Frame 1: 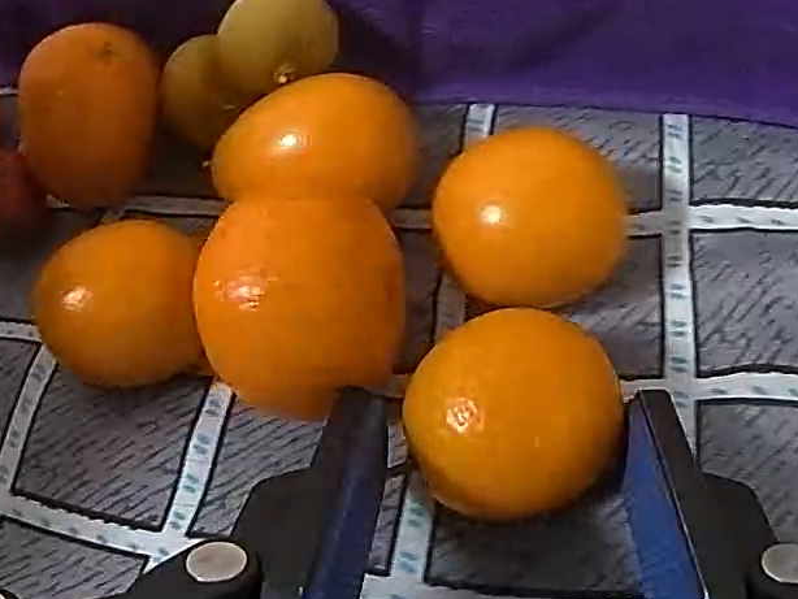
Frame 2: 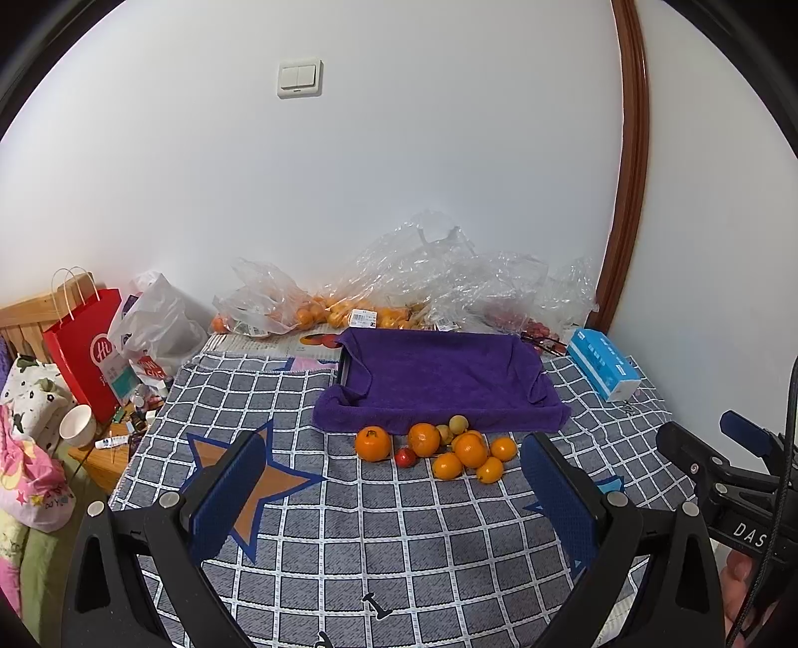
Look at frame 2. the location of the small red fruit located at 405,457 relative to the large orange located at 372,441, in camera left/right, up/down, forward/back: 0.04 meters to the right, 0.02 meters down and 0.00 meters forward
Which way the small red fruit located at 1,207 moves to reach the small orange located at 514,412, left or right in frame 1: right.
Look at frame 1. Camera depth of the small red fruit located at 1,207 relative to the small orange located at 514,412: farther.
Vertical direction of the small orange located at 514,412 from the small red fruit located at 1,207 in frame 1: down
